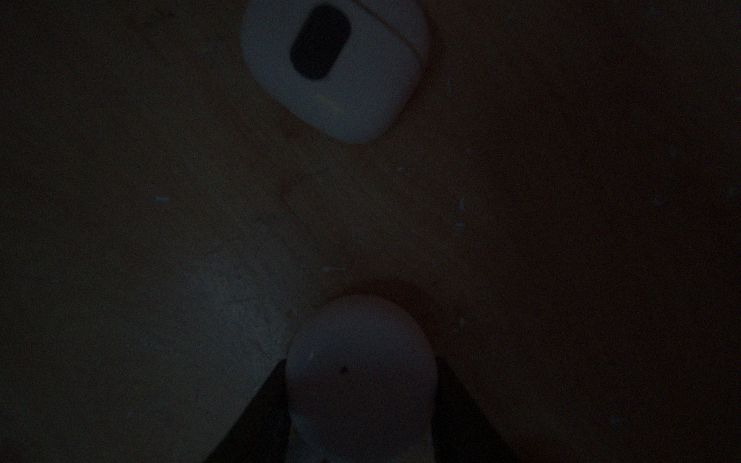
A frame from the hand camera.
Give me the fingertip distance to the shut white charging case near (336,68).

9.3 cm

